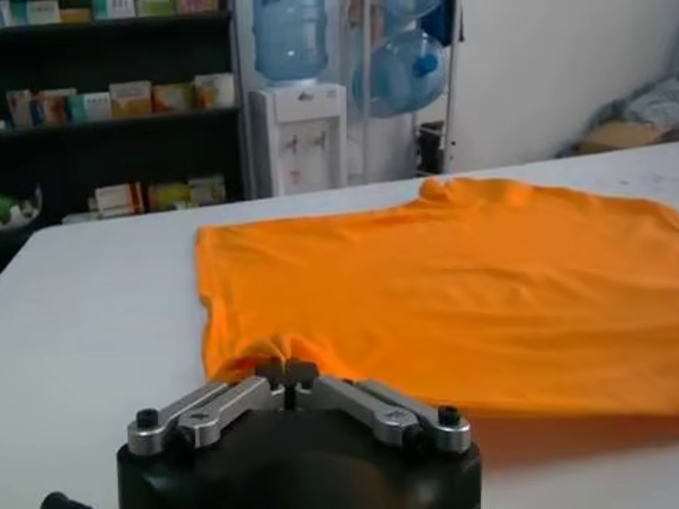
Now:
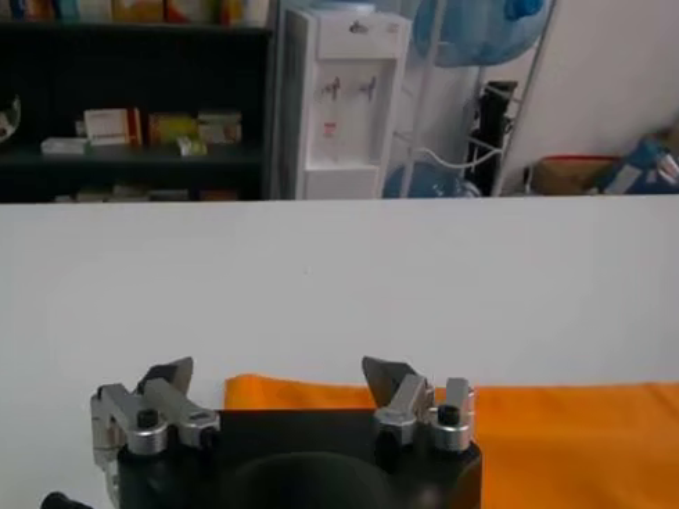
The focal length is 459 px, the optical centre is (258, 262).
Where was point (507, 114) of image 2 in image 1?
[440, 147]
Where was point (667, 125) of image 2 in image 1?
[576, 139]
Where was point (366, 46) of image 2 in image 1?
[313, 109]
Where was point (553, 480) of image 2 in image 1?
[380, 275]
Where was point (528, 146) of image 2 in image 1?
[468, 171]
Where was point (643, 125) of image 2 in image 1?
[558, 142]
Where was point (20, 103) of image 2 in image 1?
[40, 191]
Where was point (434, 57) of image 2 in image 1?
[369, 111]
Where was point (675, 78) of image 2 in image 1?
[571, 103]
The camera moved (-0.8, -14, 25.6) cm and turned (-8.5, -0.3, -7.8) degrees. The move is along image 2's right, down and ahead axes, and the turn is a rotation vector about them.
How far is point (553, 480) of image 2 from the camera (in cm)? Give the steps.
In image 1: (380, 275)
Lens distortion: small
With the camera's turn undone = (380, 275) rotated by (8.5, 0.3, 7.8) degrees = (385, 224)
Disparity in y = 224 - 480 = -256 px
Pixels from centre = 224 - 262 = -38 px
Depth = (focal length * move down - pixels from centre * move ahead) / disparity = (459 * (-14) - (-38) * 25.6) / (-256) = (-6426 - (-972.8)) / (-256) = -5453.2 / (-256) = 21.3 cm
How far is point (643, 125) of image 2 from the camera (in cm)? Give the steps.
In image 1: (558, 142)
Lens distortion: small
With the camera's turn undone = (558, 142) rotated by (8.5, 0.3, 7.8) degrees = (594, 111)
Disparity in x = 594 - 643 = -49 px
Pixels from centre = 594 - 258 = 336 px
Depth = (focal length * move right - pixels from centre * move ahead) / disparity = (459 * (-0.8) - 336 * 25.6) / (-49) = (-367.2 - 8601.6) / (-49) = -8968.8 / (-49) = 183.0 cm
